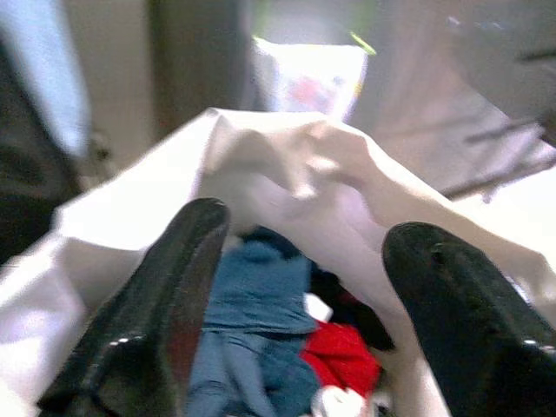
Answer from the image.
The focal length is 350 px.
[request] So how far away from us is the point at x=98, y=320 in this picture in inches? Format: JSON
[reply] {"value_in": 2.4}
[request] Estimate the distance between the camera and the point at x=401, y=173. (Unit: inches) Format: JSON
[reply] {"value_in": 12.3}
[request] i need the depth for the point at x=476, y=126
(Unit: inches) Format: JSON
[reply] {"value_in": 34.1}
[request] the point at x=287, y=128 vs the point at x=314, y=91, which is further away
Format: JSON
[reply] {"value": "point at x=314, y=91"}
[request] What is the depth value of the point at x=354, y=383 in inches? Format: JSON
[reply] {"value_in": 14.0}
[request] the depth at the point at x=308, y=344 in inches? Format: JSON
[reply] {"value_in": 14.6}
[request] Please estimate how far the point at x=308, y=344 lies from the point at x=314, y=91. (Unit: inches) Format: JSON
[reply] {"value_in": 12.6}
